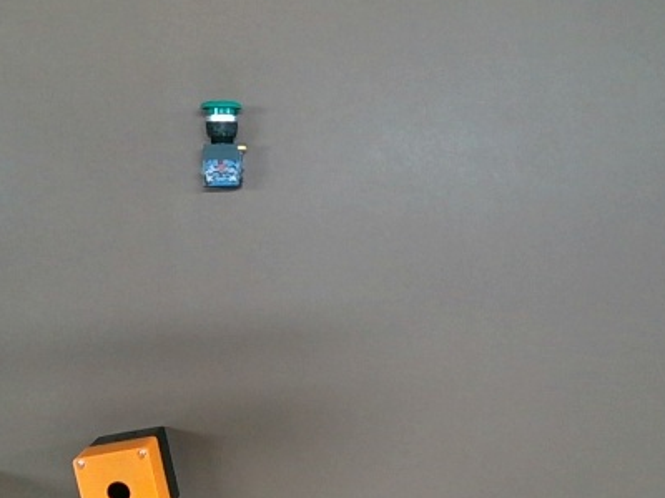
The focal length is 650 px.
how far apart the point at <243, 176> and the cabinet near <127, 490>
(Unit: mm) A rough figure will do. Don't use digits.
three hundred eighteen millimetres

Where along the depth axis is the cabinet near <127, 490>, counting from the camera (mm)? A rough figure will do. Don't use digits.
five hundred eighty-six millimetres

What is the depth value of the point at <320, 458> (mm)? A rough figure will do. Don't use digits.
six hundred thirty-six millimetres

Are the camera and the point at <70, 390> less than 1000 millimetres apart? Reply YES or NO.
YES

The point at <20, 201> to the point at <70, 390>, how far (mm)? A rough figure will do. Don't use digits.
one hundred ninety-four millimetres

Estimate the distance between the camera and the point at <206, 314>. (Unit: mm) A rough figure will do. Don't use digits.
six hundred twenty-nine millimetres

What depth does the camera see the point at <243, 176> at (mm)? A rough figure will do. Don't use digits.
six hundred twenty-two millimetres

